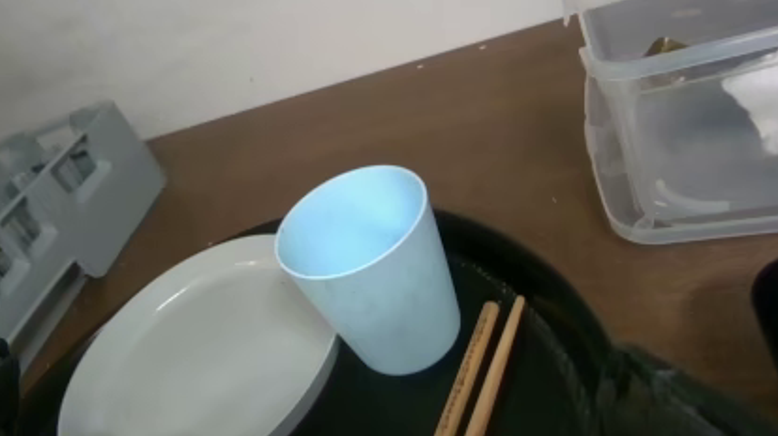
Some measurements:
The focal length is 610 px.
> Quick check: width of the light-blue cup at pixel x=391, y=294?
~7 cm
> Longest visible extent of the light-blue cup at pixel x=391, y=294?
~10 cm
> Could you check which is nearer to the camera, the round black tray at pixel x=371, y=420 or the plate at pixel x=203, y=369?
the round black tray
